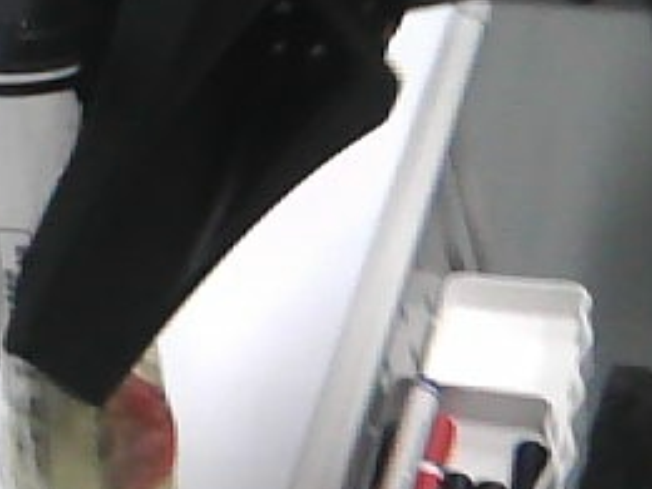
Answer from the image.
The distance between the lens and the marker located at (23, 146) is 18.3 cm.
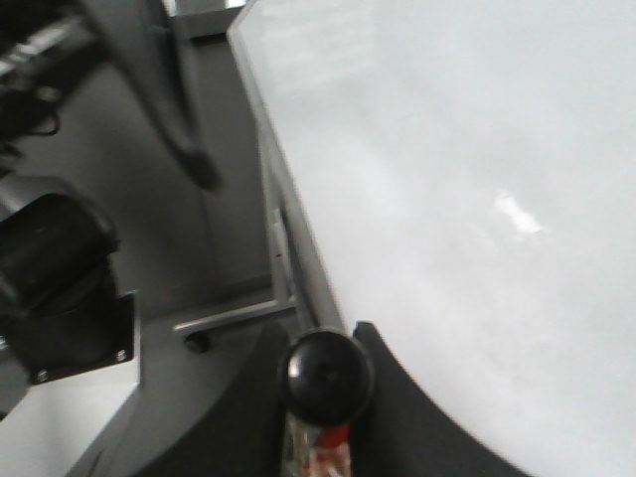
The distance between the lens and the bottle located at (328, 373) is 7.4 cm.
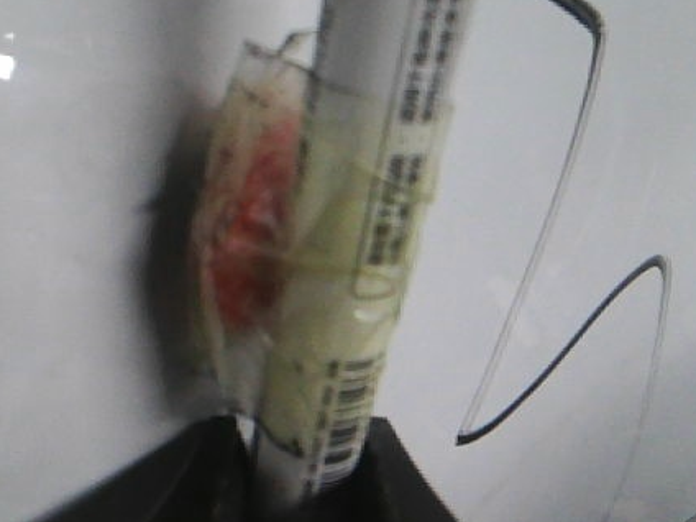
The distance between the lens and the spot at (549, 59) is 13.7 cm.
